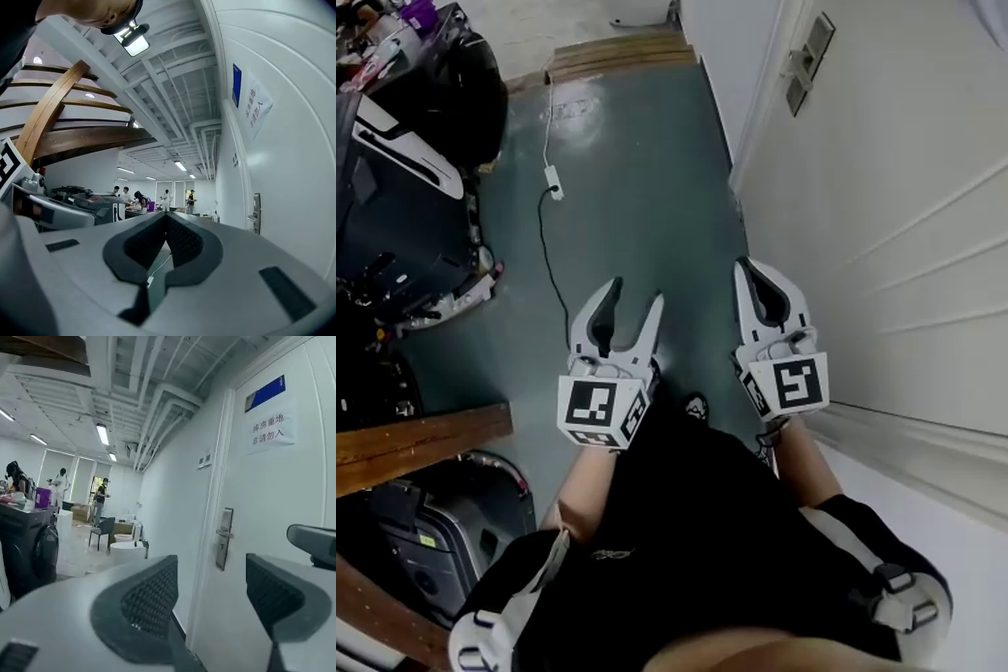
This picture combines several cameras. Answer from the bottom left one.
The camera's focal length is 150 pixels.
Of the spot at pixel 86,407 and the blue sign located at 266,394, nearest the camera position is the blue sign located at 266,394.
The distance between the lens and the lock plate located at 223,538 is 2.4 feet.
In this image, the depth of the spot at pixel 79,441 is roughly 12.4 feet.
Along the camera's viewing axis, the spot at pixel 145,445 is 10.8 feet out.
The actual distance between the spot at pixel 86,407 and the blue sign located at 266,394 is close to 9.5 feet.
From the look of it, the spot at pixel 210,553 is 2.7 feet from the camera.
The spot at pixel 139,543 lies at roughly 9.2 feet from the camera.
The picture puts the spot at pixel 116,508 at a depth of 15.0 feet.
